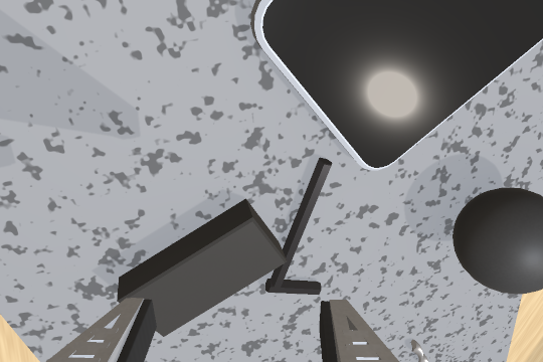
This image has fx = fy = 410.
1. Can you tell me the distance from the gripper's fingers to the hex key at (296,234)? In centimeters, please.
Distance from the claw tips to the hex key at (296,234) is estimated at 6.6 cm.
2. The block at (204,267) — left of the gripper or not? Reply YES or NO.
YES
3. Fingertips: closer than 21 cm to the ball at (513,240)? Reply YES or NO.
YES
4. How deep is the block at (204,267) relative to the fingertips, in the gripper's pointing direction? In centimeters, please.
The approach depth from the fingertips to the block at (204,267) is about 4.3 cm.
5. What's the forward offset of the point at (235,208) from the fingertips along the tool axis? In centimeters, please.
To be level with the point at (235,208), the gripper must still advance 5.6 cm.
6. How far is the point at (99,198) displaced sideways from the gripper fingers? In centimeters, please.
The off-center distance of the point at (99,198) from the gripper centerline is 4.9 cm to the left.
